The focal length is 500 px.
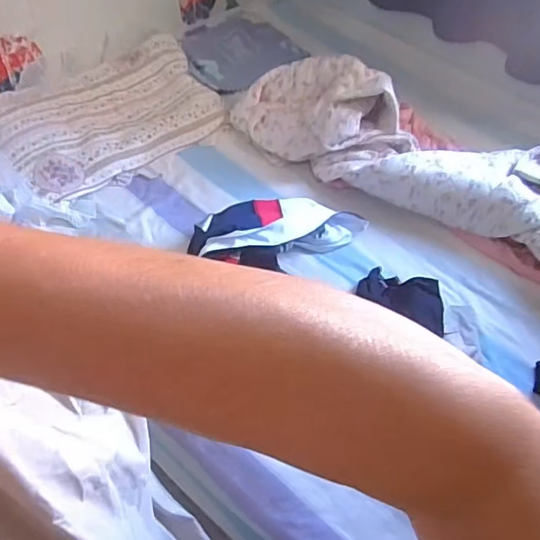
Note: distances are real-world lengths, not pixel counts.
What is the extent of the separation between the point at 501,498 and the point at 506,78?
68.38 inches

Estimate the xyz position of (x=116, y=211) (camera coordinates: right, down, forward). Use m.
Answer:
(-0.410, -0.143, 1.384)

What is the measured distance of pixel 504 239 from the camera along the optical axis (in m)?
1.299

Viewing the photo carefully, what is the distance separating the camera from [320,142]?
57.78 inches

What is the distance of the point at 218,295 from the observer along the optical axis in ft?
0.491

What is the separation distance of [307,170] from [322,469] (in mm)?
1398

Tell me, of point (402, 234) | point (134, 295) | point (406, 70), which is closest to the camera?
point (134, 295)

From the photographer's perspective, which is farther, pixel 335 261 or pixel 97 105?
pixel 97 105

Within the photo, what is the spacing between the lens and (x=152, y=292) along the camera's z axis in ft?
0.467

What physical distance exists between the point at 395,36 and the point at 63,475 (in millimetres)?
1912

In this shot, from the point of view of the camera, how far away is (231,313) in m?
0.147

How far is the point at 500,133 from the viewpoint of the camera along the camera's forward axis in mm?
1695

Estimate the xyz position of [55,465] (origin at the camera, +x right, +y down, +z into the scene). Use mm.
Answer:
(-166, 153, 373)

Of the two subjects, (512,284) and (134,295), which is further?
(512,284)

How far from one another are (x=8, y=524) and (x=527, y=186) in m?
1.272

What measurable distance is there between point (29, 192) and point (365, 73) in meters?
0.955

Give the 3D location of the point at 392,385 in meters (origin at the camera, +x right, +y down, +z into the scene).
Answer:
(0.039, 0.037, 0.153)

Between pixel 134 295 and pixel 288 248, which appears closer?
pixel 134 295

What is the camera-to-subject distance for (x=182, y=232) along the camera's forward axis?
1347 millimetres

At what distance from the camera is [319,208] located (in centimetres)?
132.4

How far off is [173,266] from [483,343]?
3.647 feet

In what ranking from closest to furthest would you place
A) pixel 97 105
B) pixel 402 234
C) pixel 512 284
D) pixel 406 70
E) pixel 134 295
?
pixel 134 295
pixel 512 284
pixel 402 234
pixel 97 105
pixel 406 70

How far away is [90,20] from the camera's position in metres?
1.640
